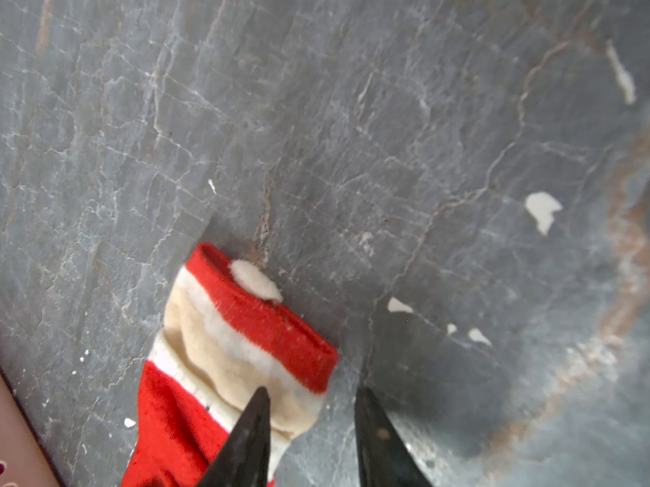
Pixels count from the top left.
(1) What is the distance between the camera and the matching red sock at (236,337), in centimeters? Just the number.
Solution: 10.0
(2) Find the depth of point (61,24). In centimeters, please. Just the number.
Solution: 13.4
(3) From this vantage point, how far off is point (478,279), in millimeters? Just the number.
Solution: 84
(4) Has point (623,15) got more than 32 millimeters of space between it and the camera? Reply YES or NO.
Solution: YES.
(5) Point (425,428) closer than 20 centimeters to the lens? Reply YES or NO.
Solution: YES.
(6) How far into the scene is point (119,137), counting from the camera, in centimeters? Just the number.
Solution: 12.8
